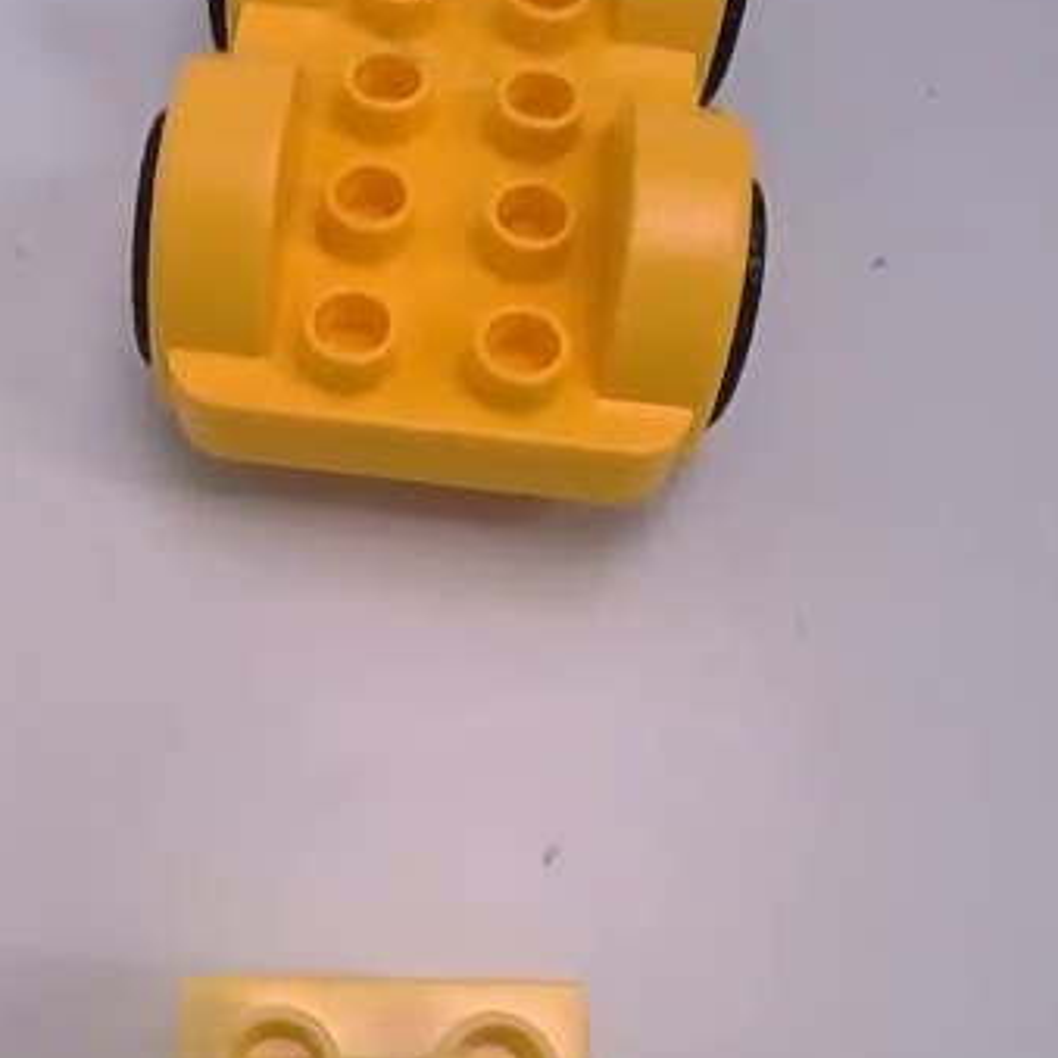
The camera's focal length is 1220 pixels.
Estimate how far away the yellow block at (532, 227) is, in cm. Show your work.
Real size ≈ 5.6 cm
Edges: (151, 227), (750, 227)
Apparent size = 750 - 151 = 599 px
Depth = focal length * real size / apparent size = 1220 * 5.6 / 599 = 11.4 cm
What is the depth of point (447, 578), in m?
0.131
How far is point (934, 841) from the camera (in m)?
0.123
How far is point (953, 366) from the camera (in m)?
0.145
